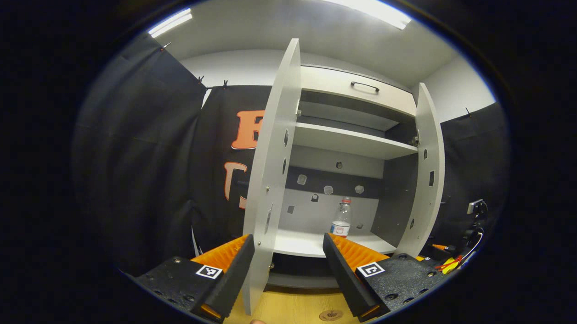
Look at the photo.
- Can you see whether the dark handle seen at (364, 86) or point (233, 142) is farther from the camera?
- Point (233, 142).
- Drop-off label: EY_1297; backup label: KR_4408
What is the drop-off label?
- The drop-off label is EY_1297.
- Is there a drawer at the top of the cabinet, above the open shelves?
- Yes, there is.
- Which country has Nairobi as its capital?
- Nairobi is the capital of Kenya.
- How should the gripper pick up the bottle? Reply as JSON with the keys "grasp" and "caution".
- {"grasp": "close the fingers around the sides of the bottle's body", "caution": "squeeze gently and keep clear of the open doors"}
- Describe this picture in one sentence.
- A wide-angle view past a gripper's orange and black fingers shows a pale cabinet with its doors open and a bottle on a shelf, with dark curtains around it.
